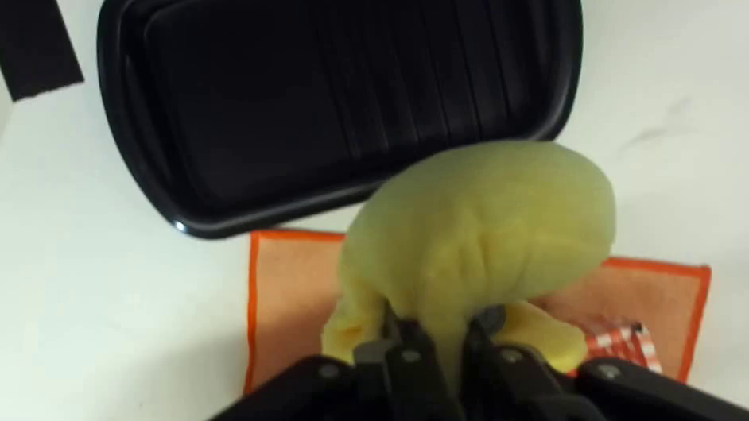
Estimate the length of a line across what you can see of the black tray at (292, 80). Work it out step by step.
Actual size ≈ 25.2 cm
Edges: (104, 104), (571, 104)
Size in pixels = 571 - 104 = 467 px
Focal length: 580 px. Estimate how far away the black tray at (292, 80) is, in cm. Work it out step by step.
Distance = focal length · actual size / size in pixels = 580 · 25.2 / 467 = 31.3 cm
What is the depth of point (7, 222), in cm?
38.6
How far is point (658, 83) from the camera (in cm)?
32.3
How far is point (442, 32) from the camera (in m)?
0.322
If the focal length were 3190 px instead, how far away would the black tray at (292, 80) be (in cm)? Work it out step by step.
Distance = focal length · actual size / size in pixels = 3190 · 25.2 / 467 = 172.1 cm
